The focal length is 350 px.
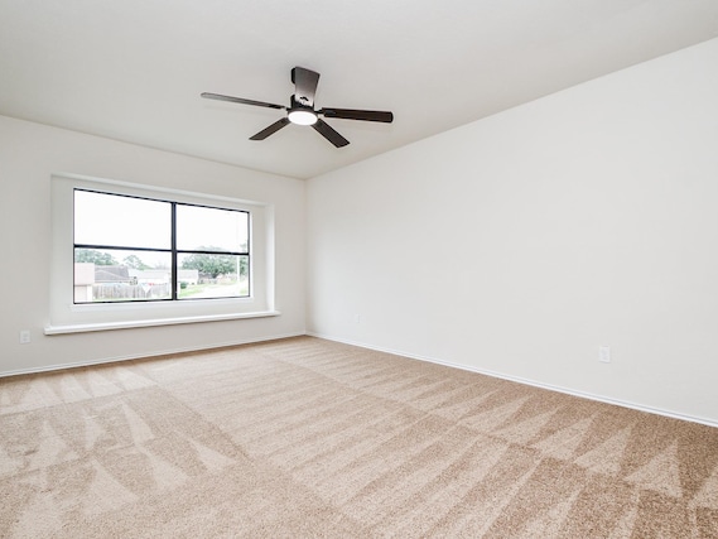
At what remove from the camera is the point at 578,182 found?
2903 millimetres

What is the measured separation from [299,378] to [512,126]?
324 centimetres

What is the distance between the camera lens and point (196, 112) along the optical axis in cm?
352

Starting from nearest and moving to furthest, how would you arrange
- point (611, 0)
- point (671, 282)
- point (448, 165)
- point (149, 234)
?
point (611, 0) < point (671, 282) < point (448, 165) < point (149, 234)

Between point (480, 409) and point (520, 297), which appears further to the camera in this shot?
point (520, 297)

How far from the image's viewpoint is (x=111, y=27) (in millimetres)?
2322

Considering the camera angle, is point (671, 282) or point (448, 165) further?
point (448, 165)

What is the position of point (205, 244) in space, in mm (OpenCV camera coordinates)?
(-2255, -372, 5283)

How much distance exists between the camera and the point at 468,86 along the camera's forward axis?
294 centimetres

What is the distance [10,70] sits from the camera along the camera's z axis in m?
2.84

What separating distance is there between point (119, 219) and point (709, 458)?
5952 millimetres

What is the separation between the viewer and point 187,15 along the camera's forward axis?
2.20m

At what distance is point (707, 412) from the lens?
230 cm

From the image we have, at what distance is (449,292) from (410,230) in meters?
0.94

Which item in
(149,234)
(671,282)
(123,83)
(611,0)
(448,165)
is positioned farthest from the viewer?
(149,234)

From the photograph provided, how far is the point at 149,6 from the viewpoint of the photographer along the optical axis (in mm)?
2137

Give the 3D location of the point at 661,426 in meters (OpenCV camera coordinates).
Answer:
(2.08, 1.07, 2.30)

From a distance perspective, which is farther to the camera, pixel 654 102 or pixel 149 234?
pixel 149 234

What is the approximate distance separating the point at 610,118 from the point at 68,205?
5571mm

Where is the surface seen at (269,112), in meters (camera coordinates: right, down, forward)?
(-0.87, -1.53, 3.47)

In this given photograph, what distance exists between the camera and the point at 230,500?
5.46ft

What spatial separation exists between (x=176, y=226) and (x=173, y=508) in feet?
13.6

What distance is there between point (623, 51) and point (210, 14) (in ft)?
9.31
